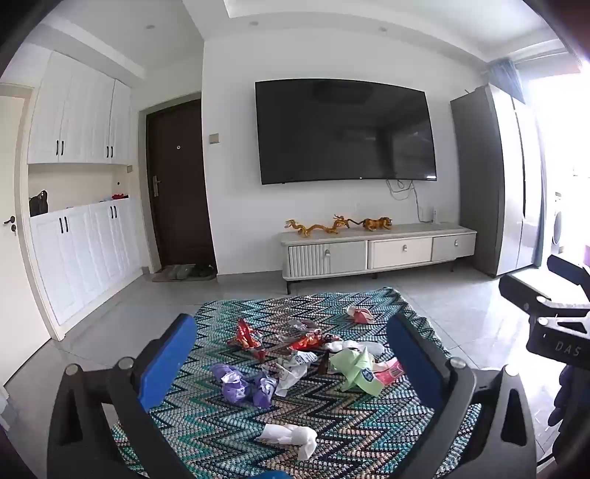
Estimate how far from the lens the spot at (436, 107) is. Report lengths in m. 1.575
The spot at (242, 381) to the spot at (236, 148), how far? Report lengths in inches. 68.5
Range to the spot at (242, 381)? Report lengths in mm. 313
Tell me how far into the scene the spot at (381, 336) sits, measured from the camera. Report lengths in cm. 42.9
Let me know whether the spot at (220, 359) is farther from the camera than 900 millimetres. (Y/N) N.
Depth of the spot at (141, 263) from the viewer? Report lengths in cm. 226.6
